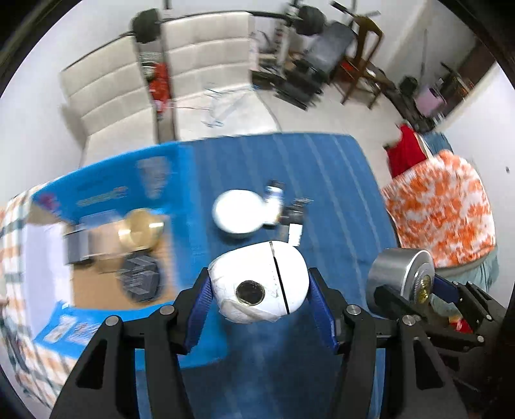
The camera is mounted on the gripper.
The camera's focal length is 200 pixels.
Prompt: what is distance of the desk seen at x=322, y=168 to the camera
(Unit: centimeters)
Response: 36.3 cm

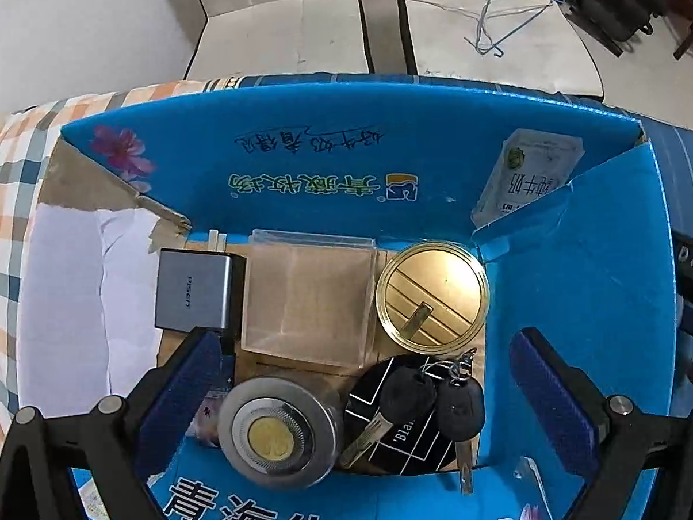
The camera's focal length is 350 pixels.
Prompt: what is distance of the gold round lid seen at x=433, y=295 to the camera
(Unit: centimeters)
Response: 18.4 cm

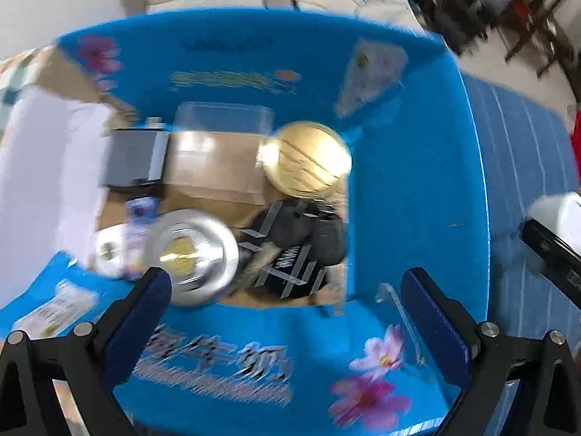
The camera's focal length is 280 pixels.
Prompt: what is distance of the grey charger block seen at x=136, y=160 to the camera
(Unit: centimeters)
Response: 21.0 cm

